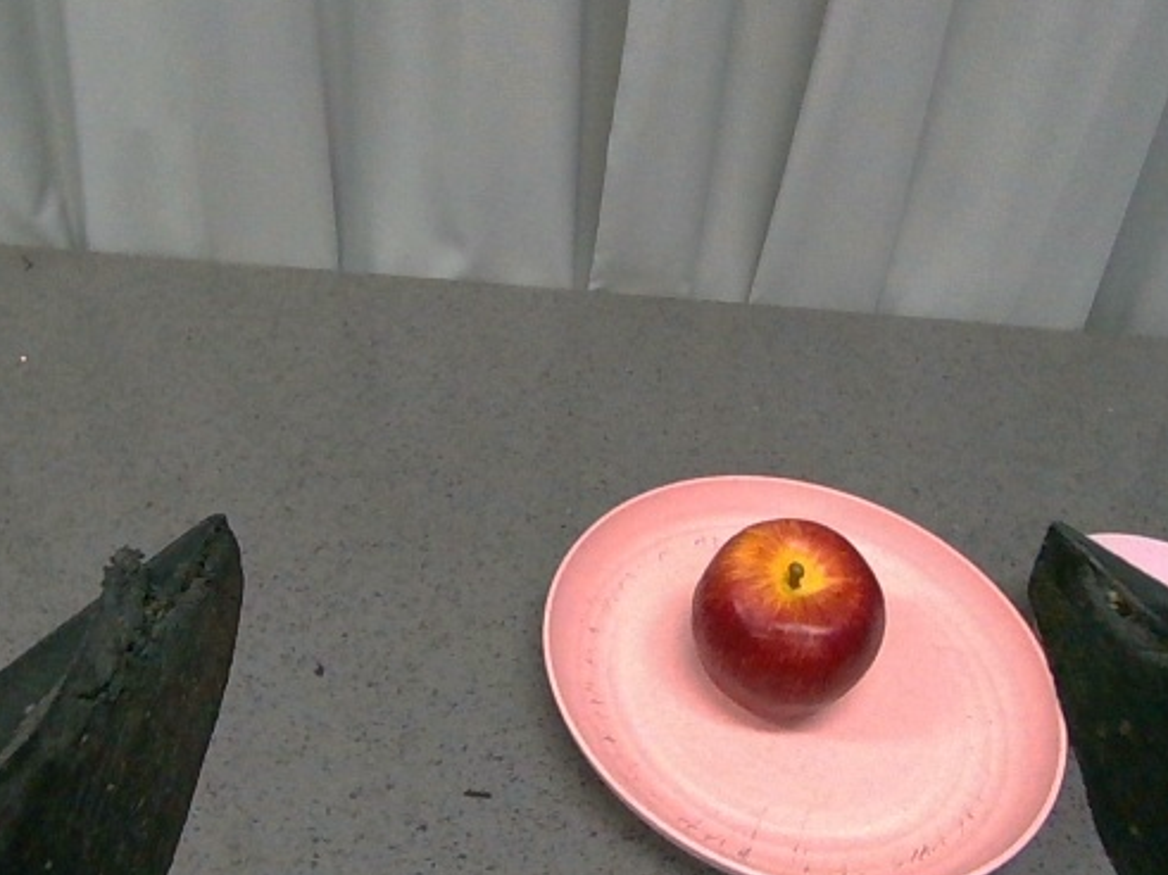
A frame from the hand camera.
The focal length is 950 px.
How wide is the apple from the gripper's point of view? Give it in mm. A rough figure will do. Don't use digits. eighty-two millimetres
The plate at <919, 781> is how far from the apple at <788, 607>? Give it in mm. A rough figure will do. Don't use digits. ninety-four millimetres
